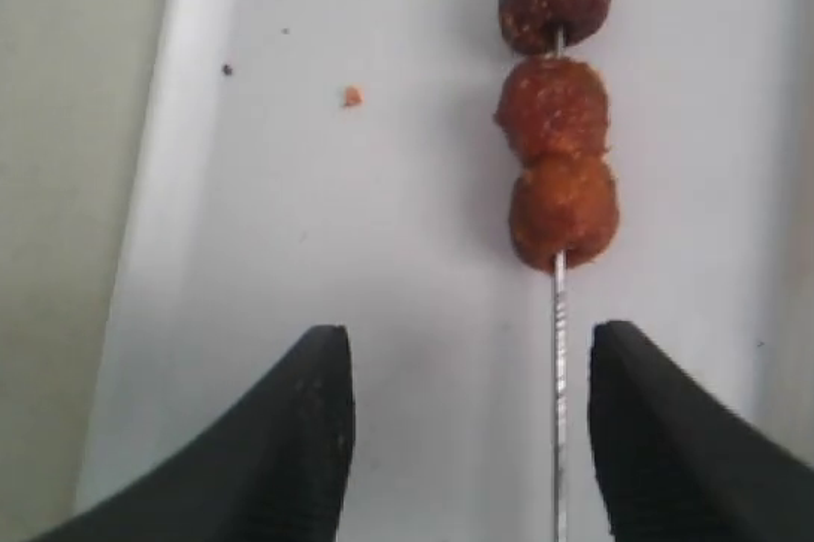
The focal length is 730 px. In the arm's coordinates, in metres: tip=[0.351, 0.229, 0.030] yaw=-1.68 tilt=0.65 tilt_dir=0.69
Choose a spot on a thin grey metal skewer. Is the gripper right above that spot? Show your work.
Thin grey metal skewer: at (560, 493)
Where the gripper would land: (556, 347)
Error right in the image ≈ 0.001 m
Error up in the image ≈ -0.029 m
Image right, in the arm's axes = (cos(yaw), sin(yaw)) = (cos(-1.68), sin(-1.68)) = (-0.109, -0.994)
Image up, in the arm's axes = (-sin(yaw), cos(yaw)) = (0.994, -0.109)
Move = error right × image right + error up × image up = 0.001 × (-0.109, -0.994) + (-0.029) × (0.994, -0.109) = (-0.029, 0.002) m
New position = tip + move = (0.351, 0.229) + (-0.029, 0.002) = (0.322, 0.231) m
Distance to move = √((-0.029)² + 0.002²) = 0.029 m
Lined up (within 0.02 m)? 0.029 ≥ 0.02, so no
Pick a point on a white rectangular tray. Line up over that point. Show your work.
White rectangular tray: at (289, 212)
Where the gripper would land: (556, 347)
Error right in the image ≈ -0.081 m
Error up in the image ≈ 0.028 m
Image right, in the arm's axes = (cos(yaw), sin(yaw)) = (cos(-1.68), sin(-1.68)) = (-0.109, -0.994)
Image up, in the arm's axes = (-sin(yaw), cos(yaw)) = (0.994, -0.109)
Move = error right × image right + error up × image up = -0.081 × (-0.109, -0.994) + 0.028 × (0.994, -0.109) = (0.037, 0.077) m
New position = tip + move = (0.351, 0.229) + (0.037, 0.077) = (0.388, 0.306) m
Distance to move = √(0.037² + 0.077²) = 0.085 m
Lined up before the move (within 0.02 m)? 0.085 ≥ 0.02, so no
